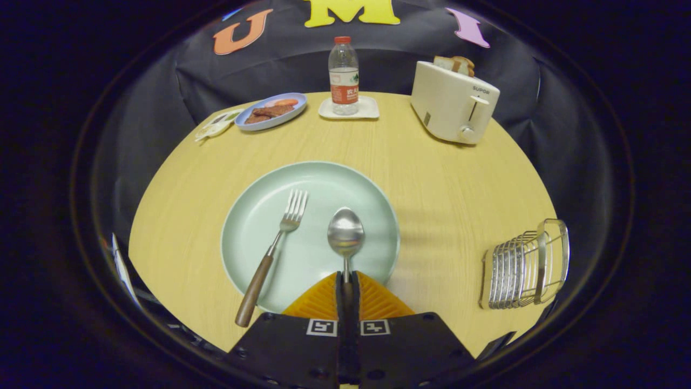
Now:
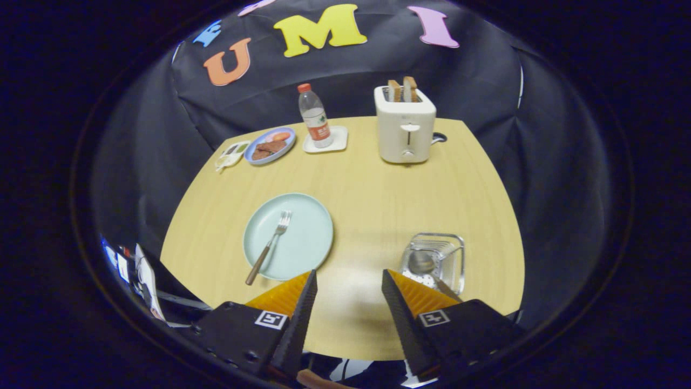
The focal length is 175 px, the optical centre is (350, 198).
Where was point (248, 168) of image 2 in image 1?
[238, 136]
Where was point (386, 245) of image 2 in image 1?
[465, 246]
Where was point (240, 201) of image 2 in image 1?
[221, 178]
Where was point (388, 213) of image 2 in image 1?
[457, 201]
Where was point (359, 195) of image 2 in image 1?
[414, 174]
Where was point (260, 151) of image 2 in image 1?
[257, 116]
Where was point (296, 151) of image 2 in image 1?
[308, 117]
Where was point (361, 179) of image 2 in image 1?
[411, 154]
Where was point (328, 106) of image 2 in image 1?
hidden
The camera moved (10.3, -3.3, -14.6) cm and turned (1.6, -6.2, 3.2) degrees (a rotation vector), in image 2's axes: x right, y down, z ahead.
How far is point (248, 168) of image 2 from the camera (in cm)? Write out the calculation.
In image 1: (238, 136)
Lens distortion: too large to triangulate
Depth by eye ~ 52.7 cm
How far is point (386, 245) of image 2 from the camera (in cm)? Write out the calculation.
In image 1: (465, 246)
Lens distortion: too large to triangulate
Depth by eye ~ 30.6 cm
